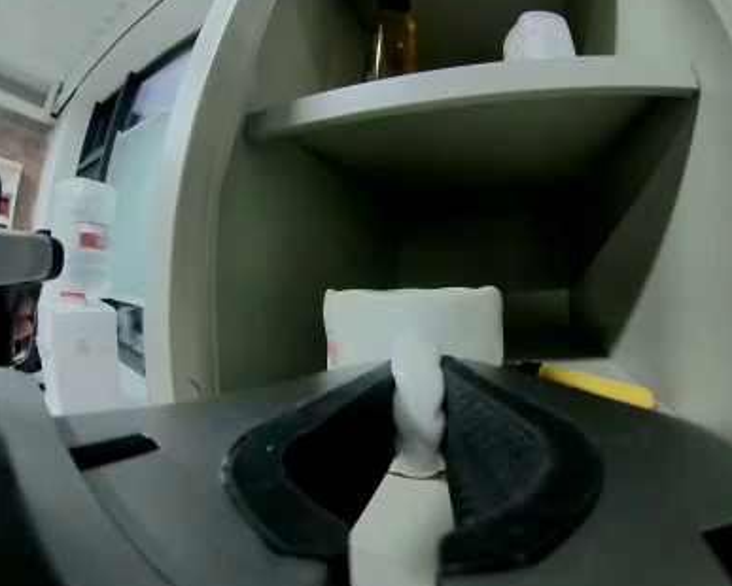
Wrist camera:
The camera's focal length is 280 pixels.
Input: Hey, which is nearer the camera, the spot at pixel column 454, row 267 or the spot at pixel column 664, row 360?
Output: The spot at pixel column 664, row 360
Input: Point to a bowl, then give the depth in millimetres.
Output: Not visible
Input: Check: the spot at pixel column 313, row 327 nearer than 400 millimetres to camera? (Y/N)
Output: Y
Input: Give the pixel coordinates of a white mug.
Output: column 413, row 320
